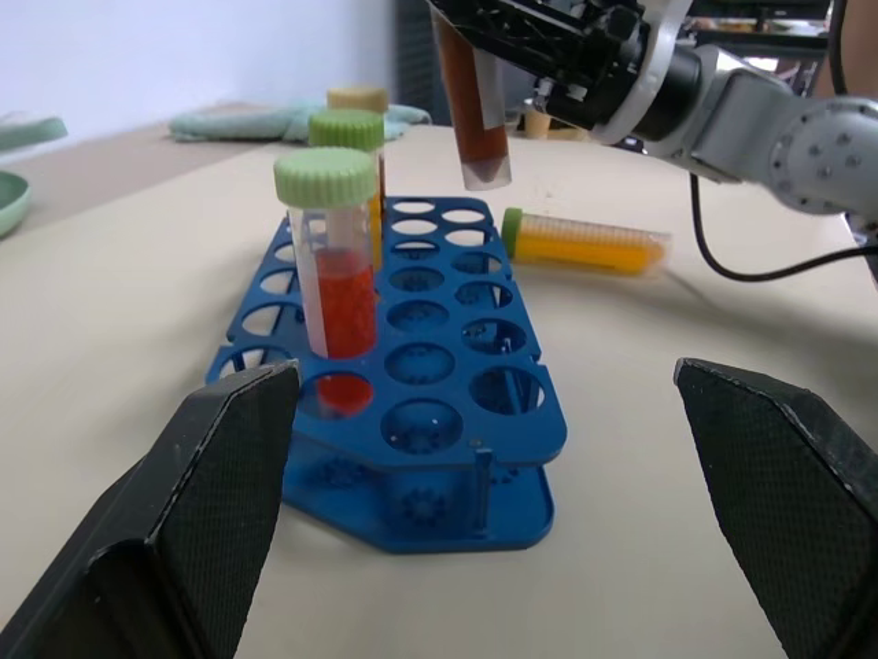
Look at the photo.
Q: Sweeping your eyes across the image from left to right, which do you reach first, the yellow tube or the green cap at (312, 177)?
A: the green cap
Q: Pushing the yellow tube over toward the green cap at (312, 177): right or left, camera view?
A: left
